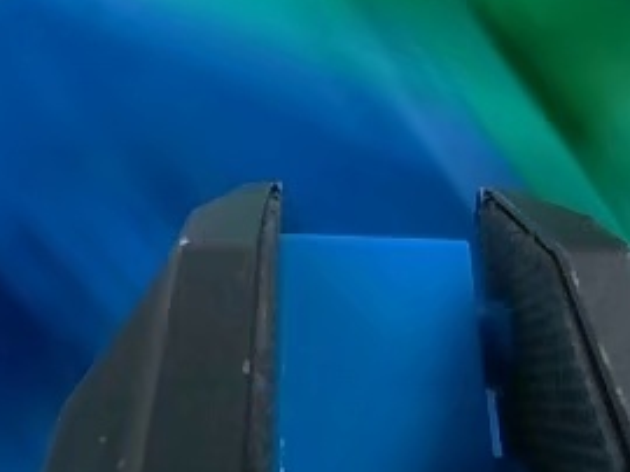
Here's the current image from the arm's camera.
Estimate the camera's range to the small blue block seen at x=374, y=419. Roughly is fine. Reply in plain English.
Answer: 8 centimetres from the camera.
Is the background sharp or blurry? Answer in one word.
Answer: Blurry
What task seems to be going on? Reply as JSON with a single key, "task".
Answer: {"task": "gripping a blue block-like object"}
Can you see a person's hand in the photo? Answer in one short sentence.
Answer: No, there is no person's hand in view.
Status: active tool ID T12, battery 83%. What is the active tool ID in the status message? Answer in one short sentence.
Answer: The active tool ID is T12.
